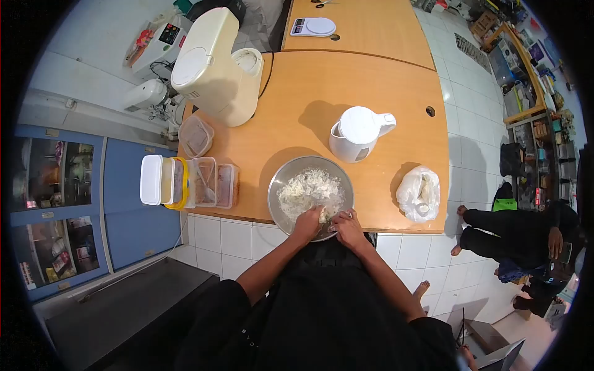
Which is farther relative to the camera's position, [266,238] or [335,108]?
[266,238]

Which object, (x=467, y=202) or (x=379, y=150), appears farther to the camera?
(x=467, y=202)

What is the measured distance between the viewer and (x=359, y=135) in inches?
17.78

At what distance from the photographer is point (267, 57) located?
67.0 cm

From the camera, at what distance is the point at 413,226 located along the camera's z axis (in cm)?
62.6

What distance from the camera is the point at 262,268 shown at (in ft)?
1.42

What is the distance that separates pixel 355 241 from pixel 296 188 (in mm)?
285

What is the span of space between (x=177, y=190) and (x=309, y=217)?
45.8 cm

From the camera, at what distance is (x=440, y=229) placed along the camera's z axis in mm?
613

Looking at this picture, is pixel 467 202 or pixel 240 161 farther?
pixel 467 202

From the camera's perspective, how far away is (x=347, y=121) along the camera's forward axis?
17.73 inches

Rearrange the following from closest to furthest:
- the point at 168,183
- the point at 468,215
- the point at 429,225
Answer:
the point at 168,183
the point at 429,225
the point at 468,215

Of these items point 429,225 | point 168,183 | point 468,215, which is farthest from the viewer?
point 468,215

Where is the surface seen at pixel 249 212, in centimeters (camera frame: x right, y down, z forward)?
(-19.4, 7.8, 70.8)

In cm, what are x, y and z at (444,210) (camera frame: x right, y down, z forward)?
(59.1, 7.5, 61.5)

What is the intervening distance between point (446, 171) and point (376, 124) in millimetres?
451

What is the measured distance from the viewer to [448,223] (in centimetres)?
125.8

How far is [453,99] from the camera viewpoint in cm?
121.0

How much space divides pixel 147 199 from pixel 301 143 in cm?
56.9

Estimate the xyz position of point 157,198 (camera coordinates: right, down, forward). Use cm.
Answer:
(-42.9, 1.7, 45.2)

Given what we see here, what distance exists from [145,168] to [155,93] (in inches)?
32.65

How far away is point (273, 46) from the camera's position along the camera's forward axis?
1.08 meters

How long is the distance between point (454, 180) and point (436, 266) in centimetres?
76.0
